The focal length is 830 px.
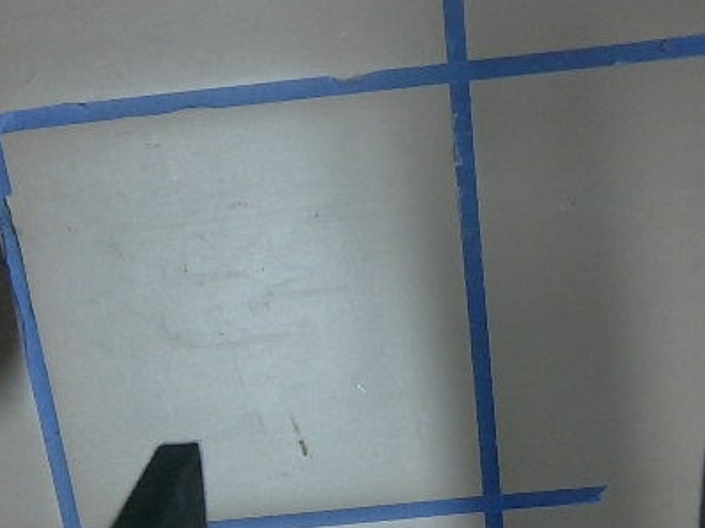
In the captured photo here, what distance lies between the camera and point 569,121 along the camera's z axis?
0.41 meters

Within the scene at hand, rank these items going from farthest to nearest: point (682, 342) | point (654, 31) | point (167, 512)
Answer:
point (682, 342) > point (654, 31) > point (167, 512)

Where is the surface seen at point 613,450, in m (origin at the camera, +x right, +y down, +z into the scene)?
(0.143, 0.103, 0.450)

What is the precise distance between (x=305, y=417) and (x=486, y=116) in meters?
0.19

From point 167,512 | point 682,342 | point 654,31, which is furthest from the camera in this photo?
point 682,342

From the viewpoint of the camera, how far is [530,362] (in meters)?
0.44

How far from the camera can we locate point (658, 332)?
17.00 inches

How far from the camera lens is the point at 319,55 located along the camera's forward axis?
0.41 metres

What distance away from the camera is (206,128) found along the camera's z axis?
420mm

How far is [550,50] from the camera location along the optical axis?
1.315 ft

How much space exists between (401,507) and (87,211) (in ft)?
0.77

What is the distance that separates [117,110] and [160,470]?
0.32m

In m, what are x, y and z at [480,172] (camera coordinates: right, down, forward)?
(0.065, -0.046, 0.417)

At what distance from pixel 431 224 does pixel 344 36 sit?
10.3 cm

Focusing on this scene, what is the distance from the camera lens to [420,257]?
430 mm

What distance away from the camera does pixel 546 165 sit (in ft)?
1.36

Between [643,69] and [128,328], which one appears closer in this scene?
[643,69]

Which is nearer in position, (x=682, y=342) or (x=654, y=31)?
(x=654, y=31)

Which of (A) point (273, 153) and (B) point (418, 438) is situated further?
(B) point (418, 438)

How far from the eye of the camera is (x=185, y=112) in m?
0.42

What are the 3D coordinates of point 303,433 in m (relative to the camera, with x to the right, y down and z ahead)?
(-0.027, 0.093, 0.458)

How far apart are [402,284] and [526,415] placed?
0.10 metres

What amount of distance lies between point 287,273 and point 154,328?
0.256 ft
